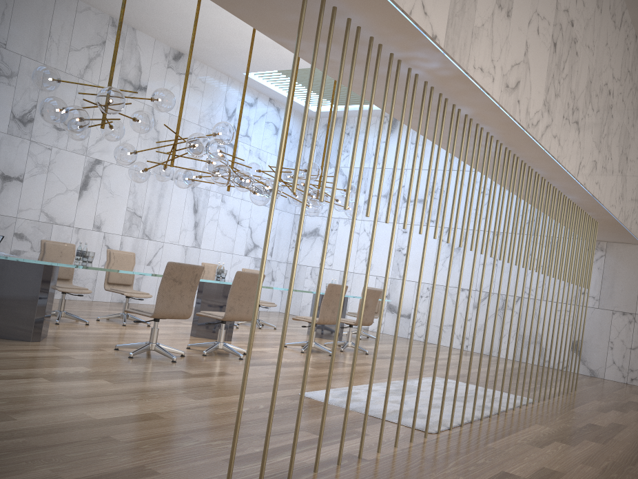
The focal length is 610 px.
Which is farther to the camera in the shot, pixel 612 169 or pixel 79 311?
pixel 79 311

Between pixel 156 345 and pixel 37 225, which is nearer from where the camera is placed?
pixel 156 345

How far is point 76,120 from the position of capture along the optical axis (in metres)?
6.17

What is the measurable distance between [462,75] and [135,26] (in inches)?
346

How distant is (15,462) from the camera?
2.89m

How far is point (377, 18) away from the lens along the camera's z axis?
331cm

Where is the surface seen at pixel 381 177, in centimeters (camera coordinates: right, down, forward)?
(38, -37, 367)

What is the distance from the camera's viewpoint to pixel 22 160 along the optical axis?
978 centimetres

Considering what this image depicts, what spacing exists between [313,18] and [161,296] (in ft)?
11.6

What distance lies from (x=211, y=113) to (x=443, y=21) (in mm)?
9952

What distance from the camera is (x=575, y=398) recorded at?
7862 millimetres

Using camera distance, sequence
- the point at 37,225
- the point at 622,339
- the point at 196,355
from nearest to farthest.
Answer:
the point at 196,355 → the point at 37,225 → the point at 622,339

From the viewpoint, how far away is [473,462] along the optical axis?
4.08 meters

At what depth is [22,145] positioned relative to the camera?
9.75 m

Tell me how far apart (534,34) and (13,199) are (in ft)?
26.9

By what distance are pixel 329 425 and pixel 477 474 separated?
115 cm

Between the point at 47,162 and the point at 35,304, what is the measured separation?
4740 mm

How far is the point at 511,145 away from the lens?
215 inches

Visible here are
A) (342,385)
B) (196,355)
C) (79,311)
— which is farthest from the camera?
(79,311)

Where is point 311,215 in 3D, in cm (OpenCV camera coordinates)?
(-11, -38, 965)

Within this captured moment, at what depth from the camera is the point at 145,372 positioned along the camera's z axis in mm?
5428

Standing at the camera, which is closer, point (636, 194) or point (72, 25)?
point (636, 194)

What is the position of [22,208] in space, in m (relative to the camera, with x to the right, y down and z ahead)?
(-4.73, -0.49, 9.84)
